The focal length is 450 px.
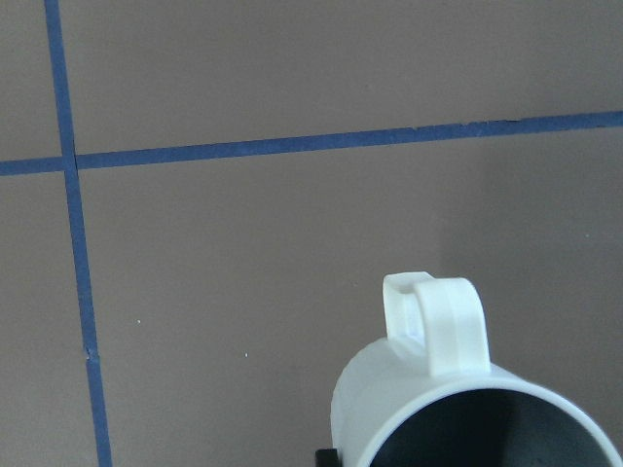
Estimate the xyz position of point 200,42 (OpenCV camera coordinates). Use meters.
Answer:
(-0.074, -0.129, 0.300)

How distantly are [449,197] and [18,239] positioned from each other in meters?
0.297

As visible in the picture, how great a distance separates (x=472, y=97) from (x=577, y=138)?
0.074 meters

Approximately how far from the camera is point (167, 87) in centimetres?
30.3

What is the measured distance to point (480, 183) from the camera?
11.80 inches

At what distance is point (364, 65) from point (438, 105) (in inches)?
2.17

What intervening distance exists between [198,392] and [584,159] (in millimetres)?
305

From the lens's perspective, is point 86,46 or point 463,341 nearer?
point 463,341

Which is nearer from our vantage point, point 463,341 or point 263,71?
point 463,341

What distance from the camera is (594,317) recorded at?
304mm

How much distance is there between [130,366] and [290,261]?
136 mm

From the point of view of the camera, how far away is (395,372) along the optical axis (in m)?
0.214

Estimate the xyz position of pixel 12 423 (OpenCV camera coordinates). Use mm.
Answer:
(-217, 136, 325)

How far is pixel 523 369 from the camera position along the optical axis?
0.308m

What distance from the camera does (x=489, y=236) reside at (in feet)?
0.992

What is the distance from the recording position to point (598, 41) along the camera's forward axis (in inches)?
11.40

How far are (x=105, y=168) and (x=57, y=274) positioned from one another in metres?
0.082

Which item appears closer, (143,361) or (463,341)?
(463,341)

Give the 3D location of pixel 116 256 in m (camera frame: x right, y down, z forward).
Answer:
(-0.136, 0.014, 0.314)

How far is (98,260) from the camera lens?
0.314 metres

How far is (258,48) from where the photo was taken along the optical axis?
0.299m
